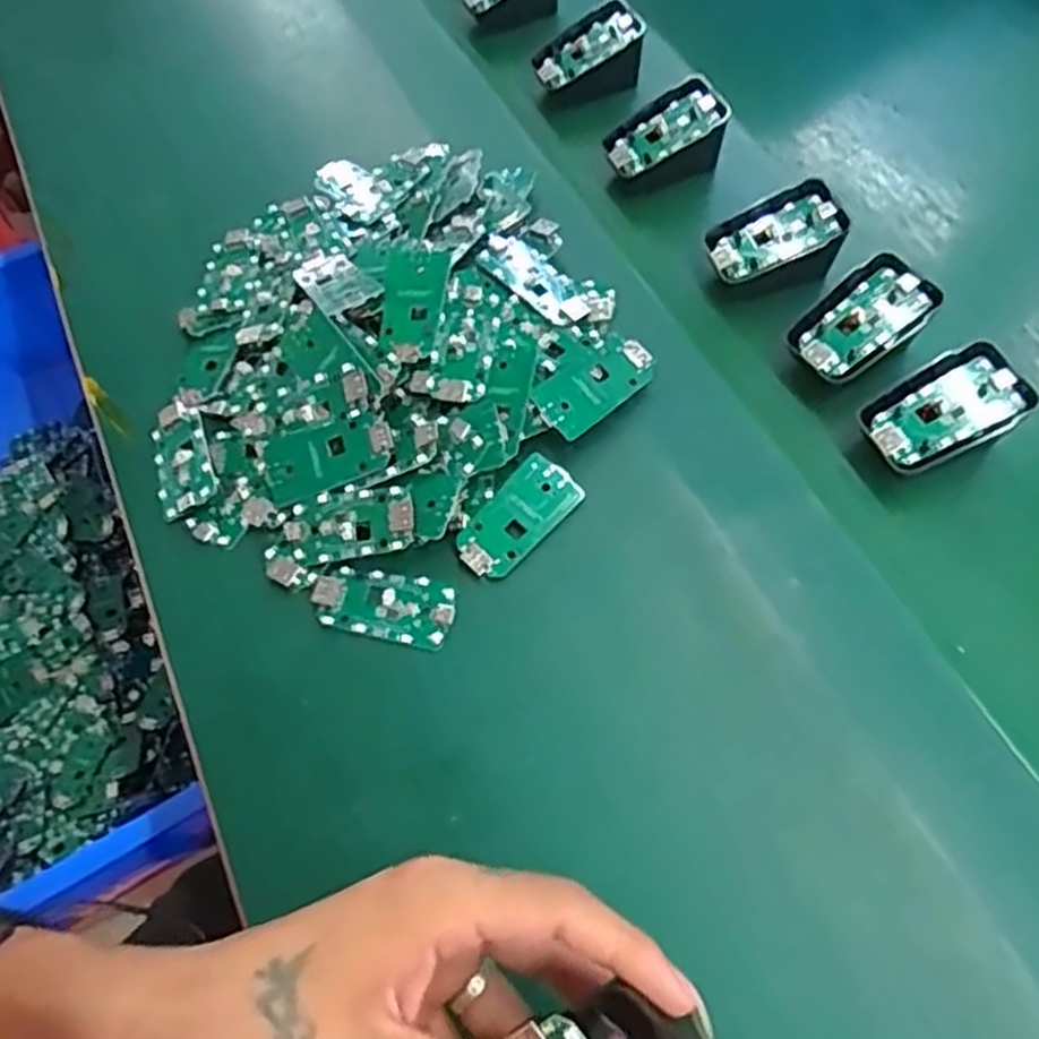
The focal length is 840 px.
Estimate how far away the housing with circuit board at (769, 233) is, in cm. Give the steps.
Endpoints: (713, 270), (846, 213)
Physical span ≈ 7.8 cm
Span in the image = √((846 - 713)² + (270 - 213)²) = 145 px
Depth = focal length · physical span / span in the image = 840 · 7.8 / 145 = 45.2 cm
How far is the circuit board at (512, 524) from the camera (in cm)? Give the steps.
Endpoints: (566, 469), (467, 568)
Physical span ≈ 6.4 cm
Span in the image = √((566 - 467)² + (568 - 469)²) = 140 px
Depth = focal length · physical span / span in the image = 840 · 6.4 / 140 = 38.4 cm
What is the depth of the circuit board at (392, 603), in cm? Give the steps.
Endpoints: (312, 588), (454, 620)
Physical span ≈ 6.6 cm
Span in the image = √((454 - 312)² + (620 - 588)²) = 146 px
Depth = focal length · physical span / span in the image = 840 · 6.6 / 146 = 38.0 cm
